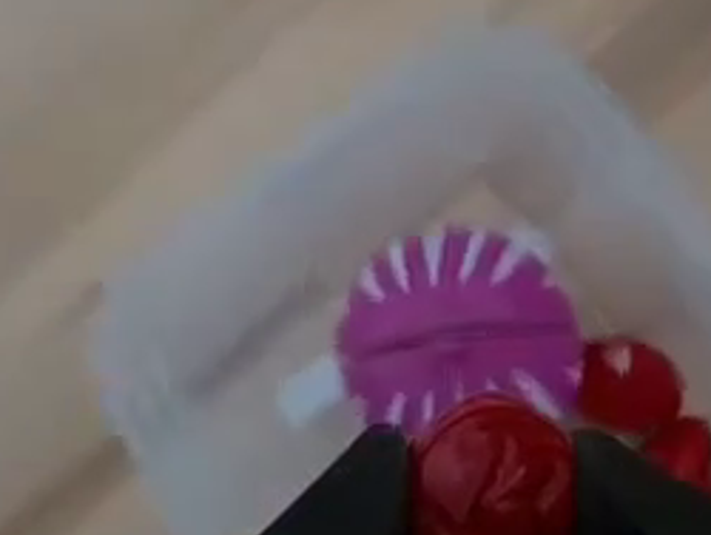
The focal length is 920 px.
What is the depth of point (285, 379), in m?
0.25
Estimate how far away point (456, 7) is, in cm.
25.6
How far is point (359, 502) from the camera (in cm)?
8.4
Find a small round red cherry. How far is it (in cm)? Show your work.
Position in the image: (632, 385)
Edges: (580, 379), (681, 394)
Apparent size = √((681 - 580)² + (394 - 379)²) = 102 px
True size ≈ 2.4 cm
Distance = focal length × true size / apparent size = 920 × 2.4 / 102 = 21.6 cm
